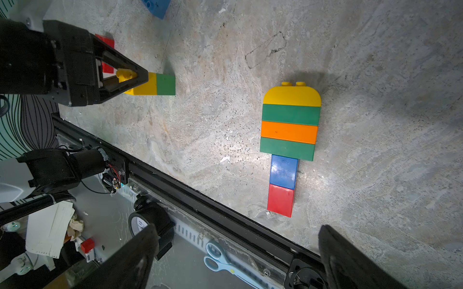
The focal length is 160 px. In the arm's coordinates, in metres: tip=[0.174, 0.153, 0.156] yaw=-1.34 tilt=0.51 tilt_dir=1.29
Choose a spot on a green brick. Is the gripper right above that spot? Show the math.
Green brick: at (293, 149)
Spot straight below the gripper: (280, 165)
Offset right in the picture ≈ 0.014 m
Offset up in the picture ≈ 0.021 m
Picture right, in the arm's axes = (cos(yaw), sin(yaw)) = (cos(-1.34), sin(-1.34)) = (0.229, -0.973)
Picture up, in the arm's axes = (-sin(yaw), cos(yaw)) = (0.973, 0.229)
Move = offset right × picture right + offset up × picture up = 0.014 × (0.229, -0.973) + 0.021 × (0.973, 0.229) = (0.024, -0.009) m
Goal = tip + move = (0.174, 0.153) + (0.024, -0.009) = (0.198, 0.144) m
Length of the move = √(0.024² + (-0.009)²) = 0.026 m
Lined up (within 0.02 m)? 0.026 ≥ 0.02, so no
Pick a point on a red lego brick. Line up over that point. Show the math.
Red lego brick: at (278, 205)
Spot straight below the gripper: (280, 165)
Offset right in the picture ≈ 0.001 m
Offset up in the picture ≈ -0.053 m
Picture right, in the arm's axes = (cos(yaw), sin(yaw)) = (cos(-1.34), sin(-1.34)) = (0.229, -0.973)
Picture up, in the arm's axes = (-sin(yaw), cos(yaw)) = (0.973, 0.229)
Move = offset right × picture right + offset up × picture up = 0.001 × (0.229, -0.973) + (-0.053) × (0.973, 0.229) = (-0.051, -0.013) m
Goal = tip + move = (0.174, 0.153) + (-0.051, -0.013) = (0.123, 0.140) m
Length of the move = √((-0.051)² + (-0.013)²) = 0.053 m
Lined up before moving (within 0.02 m)? 0.053 ≥ 0.02, so no
